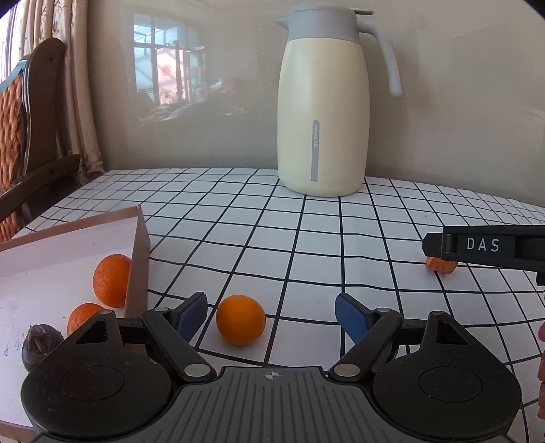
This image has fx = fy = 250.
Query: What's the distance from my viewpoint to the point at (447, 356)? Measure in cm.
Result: 5.7
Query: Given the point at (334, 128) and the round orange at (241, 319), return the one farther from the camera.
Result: point at (334, 128)
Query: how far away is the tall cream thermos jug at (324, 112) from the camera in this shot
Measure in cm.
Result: 27.8
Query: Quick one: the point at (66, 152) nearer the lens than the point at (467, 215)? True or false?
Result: False
